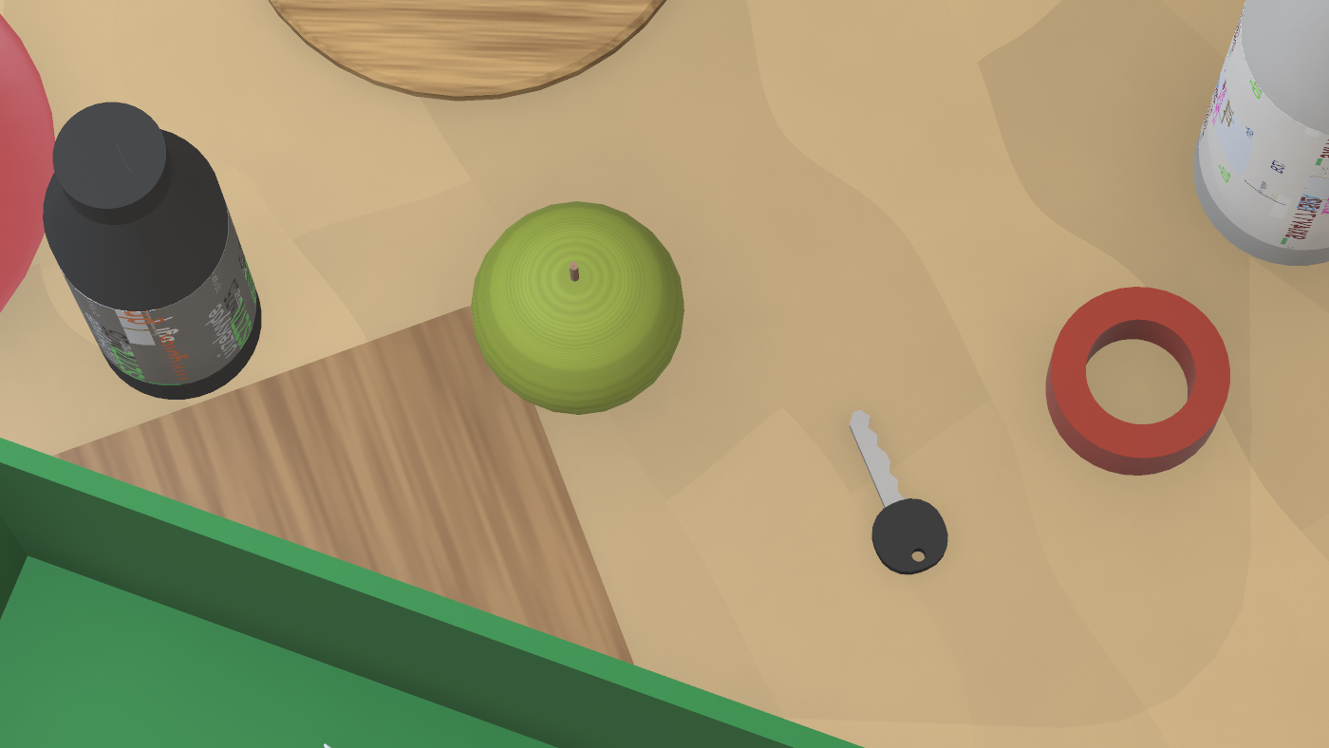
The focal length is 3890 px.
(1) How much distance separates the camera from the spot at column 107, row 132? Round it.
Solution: ~103 cm.
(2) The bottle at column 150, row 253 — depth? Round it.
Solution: ~105 cm.
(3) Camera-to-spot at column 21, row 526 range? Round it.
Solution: ~110 cm.
